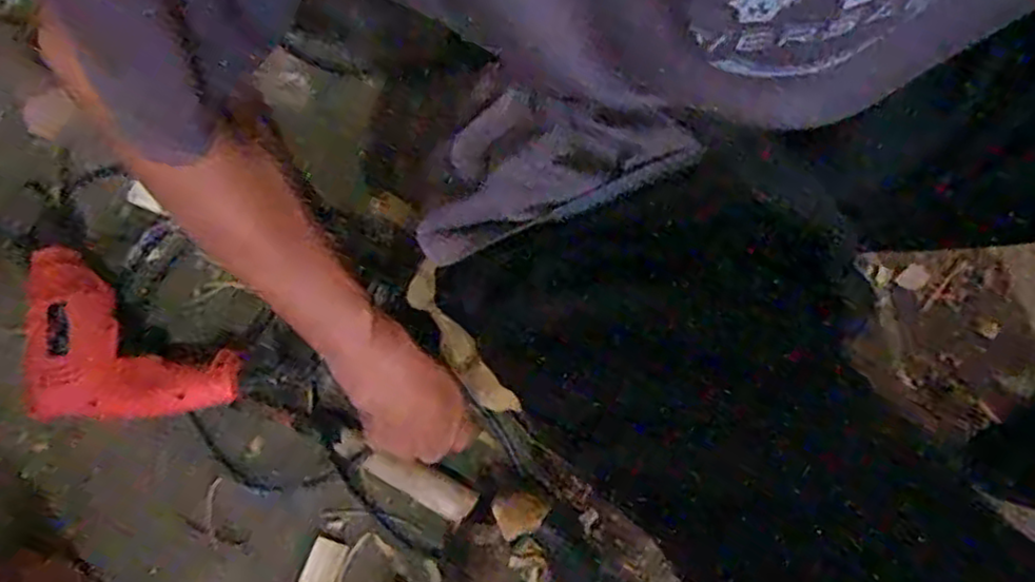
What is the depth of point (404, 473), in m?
0.612
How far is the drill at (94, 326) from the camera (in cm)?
61.7
